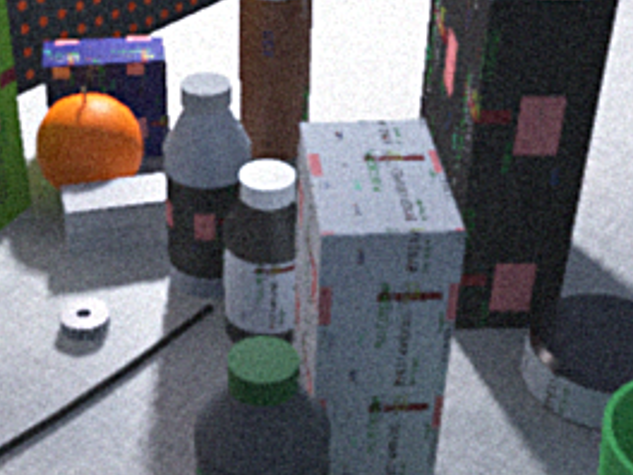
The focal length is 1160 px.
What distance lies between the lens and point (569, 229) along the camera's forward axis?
2.177 feet

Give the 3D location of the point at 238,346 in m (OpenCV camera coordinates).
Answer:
(-0.033, 0.046, 0.483)

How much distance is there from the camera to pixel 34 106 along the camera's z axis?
0.916 meters

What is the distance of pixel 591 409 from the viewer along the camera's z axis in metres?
0.621

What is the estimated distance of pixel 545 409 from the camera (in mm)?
645

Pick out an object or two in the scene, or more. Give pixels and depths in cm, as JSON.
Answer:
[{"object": "gear", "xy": [85, 320], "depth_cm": 67.9}]

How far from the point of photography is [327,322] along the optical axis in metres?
0.498

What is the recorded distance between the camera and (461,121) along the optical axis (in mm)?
655

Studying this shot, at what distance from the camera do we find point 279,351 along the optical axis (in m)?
0.482

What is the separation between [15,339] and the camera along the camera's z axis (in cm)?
67.7
